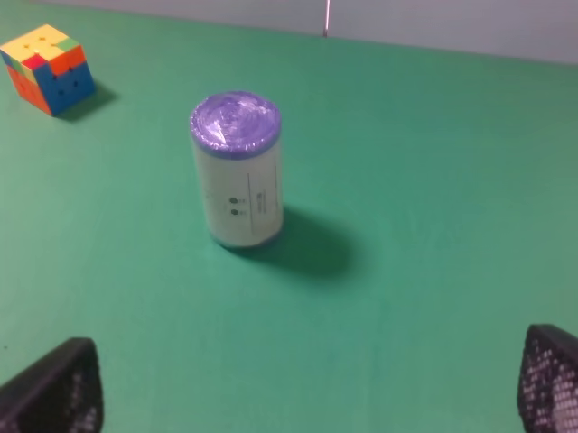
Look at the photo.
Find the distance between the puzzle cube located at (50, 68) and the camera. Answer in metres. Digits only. 0.523
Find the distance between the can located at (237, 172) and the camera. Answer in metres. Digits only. 0.373
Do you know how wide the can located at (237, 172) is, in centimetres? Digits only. 5.9
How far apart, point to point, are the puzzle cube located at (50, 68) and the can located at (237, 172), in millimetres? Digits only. 266
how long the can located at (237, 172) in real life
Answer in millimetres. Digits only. 121
